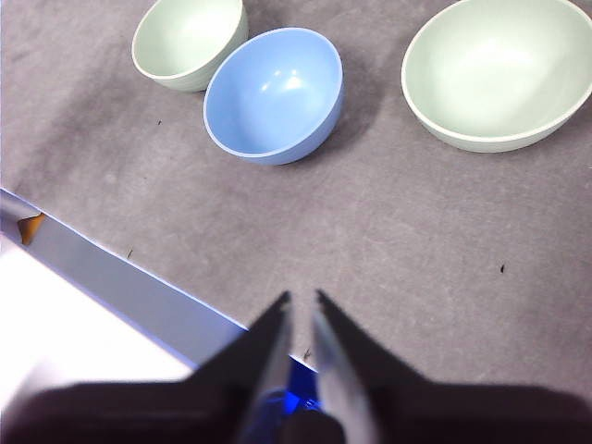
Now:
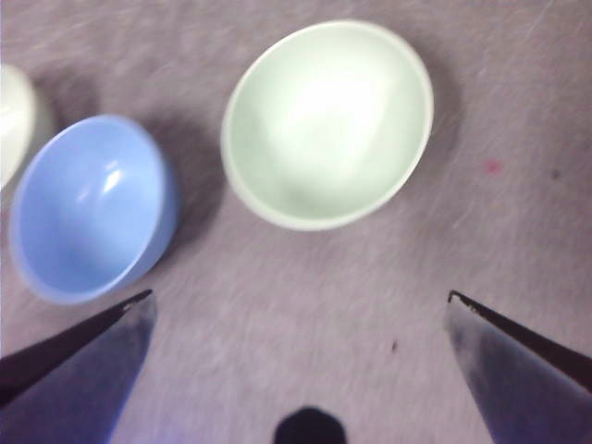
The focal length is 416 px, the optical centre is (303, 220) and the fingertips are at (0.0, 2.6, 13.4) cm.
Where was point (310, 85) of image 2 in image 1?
[479, 44]
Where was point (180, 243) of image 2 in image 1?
[327, 149]
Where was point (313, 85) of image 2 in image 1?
[482, 44]
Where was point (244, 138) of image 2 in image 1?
[417, 68]
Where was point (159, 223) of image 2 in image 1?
[325, 121]
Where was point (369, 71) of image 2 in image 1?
[540, 41]
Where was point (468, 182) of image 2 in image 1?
out of view
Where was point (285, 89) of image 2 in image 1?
[458, 41]
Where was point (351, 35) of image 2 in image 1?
[534, 6]
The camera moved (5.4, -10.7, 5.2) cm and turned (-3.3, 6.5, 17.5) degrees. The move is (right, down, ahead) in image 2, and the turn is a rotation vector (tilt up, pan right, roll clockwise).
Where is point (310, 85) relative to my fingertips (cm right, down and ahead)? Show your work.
Same point in image 1: (479, 44)
Lens distortion: small
Corrected for the turn = (479, 44) rotated by (3.3, -6.5, -17.5) degrees = (367, -16)
Disparity in y = -16 - 85 = -101 px
Pixels from centre = -16 - 220 = -236 px
Depth = (focal length * move down - pixels from centre * move ahead) / disparity = (416 * (-10.7) - (-236) * 5.2) / (-101) = (-4451.2 - (-1227.2)) / (-101) = -3224 / (-101) = 31.9 cm
Right of the camera = (x - centre x) * depth / focal length = (310 - 303) * 31.9 / 416 = 0.5 cm
Down from the camera = (y - centre y) * depth / focal length = (85 - 220) * 31.9 / 416 = -10.4 cm
Offset = (right, down, depth) - fingertips = (0.5, -10.4, 31.9) - (0.0, 2.6, 13.4) = (0.5, -13.0, 18.5) cm
Would closing now pinch that exact spot? no
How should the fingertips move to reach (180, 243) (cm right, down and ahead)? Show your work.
Same point in image 1: (327, 149)
Lens distortion: small
Corrected for the turn = (327, 149) rotated by (3.3, -6.5, -17.5) degrees = (254, 127)
Disparity in y = 127 - 243 = -116 px
Pixels from centre = 127 - 220 = -93 px
Depth = (focal length * move down - pixels from centre * move ahead) / disparity = (416 * (-10.7) - (-93) * 5.2) / (-116) = (-4451.2 - (-483.6)) / (-116) = -3967.6 / (-116) = 34.2 cm
Right of the camera = (x - centre x) * depth / focal length = (180 - 303) * 34.2 / 416 = -10.1 cm
Down from the camera = (y - centre y) * depth / focal length = (243 - 220) * 34.2 / 416 = 1.9 cm
Offset = (right, down, depth) - fingertips = (-10.1, 1.9, 34.2) - (0.0, 2.6, 13.4) = (-10.1, -0.7, 20.8) cm
Would closing now pinch that exact spot? no
